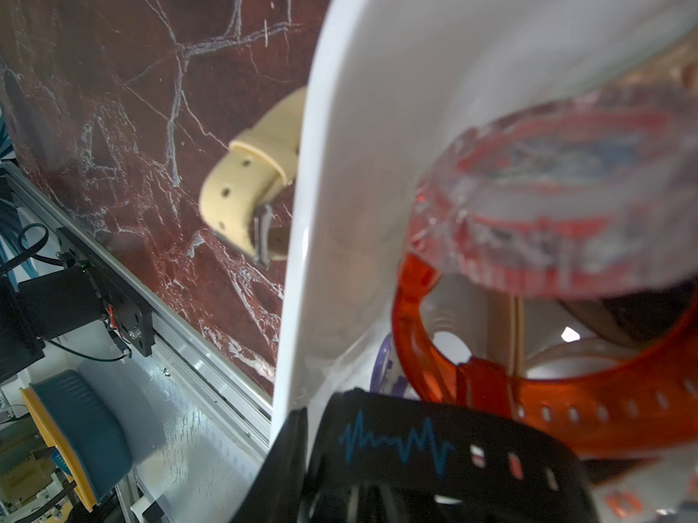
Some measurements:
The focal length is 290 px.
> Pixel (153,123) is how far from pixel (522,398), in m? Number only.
0.245
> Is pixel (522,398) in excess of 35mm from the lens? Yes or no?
yes
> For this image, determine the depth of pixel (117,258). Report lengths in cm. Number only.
30.5
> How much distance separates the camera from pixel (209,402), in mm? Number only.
283
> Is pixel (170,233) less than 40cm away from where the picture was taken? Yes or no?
yes
